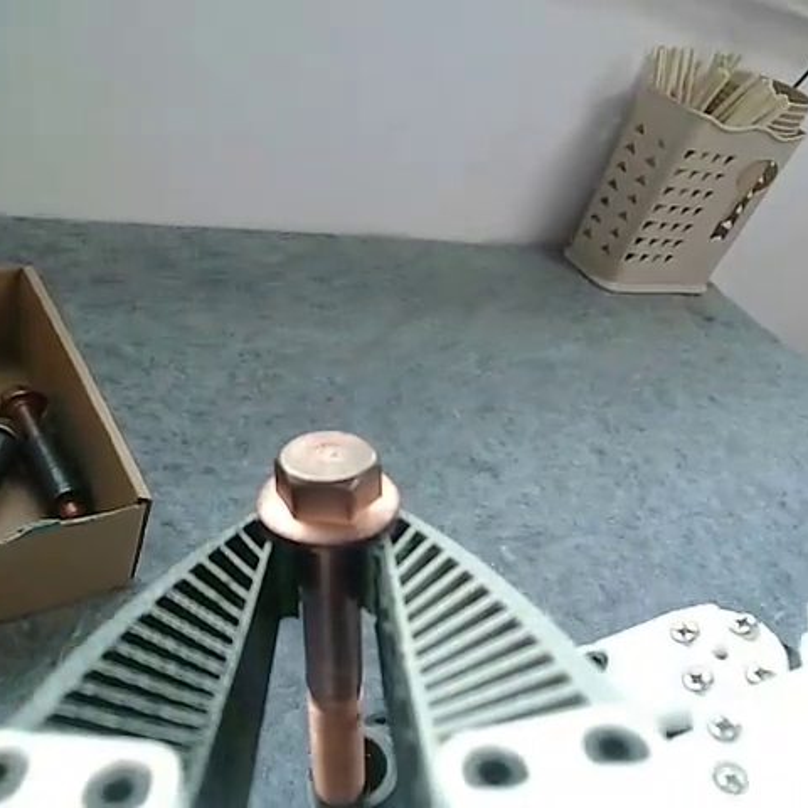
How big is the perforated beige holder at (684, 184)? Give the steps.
Actual span ≈ 14.9 cm
Opposite edges: (640, 292), (716, 124)
Span in the image = √((716 - 640)² + (292 - 124)²) = 184 px
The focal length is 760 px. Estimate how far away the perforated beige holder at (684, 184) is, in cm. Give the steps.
Distance = focal length × actual span / span in the image = 760 × 14.9 / 184 = 61.5 cm
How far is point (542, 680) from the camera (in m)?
0.08
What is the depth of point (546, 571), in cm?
37.4
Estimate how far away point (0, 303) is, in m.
0.36
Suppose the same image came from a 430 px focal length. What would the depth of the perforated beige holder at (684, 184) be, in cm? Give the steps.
Distance = focal length × actual span / span in the image = 430 × 14.9 / 184 = 34.8 cm
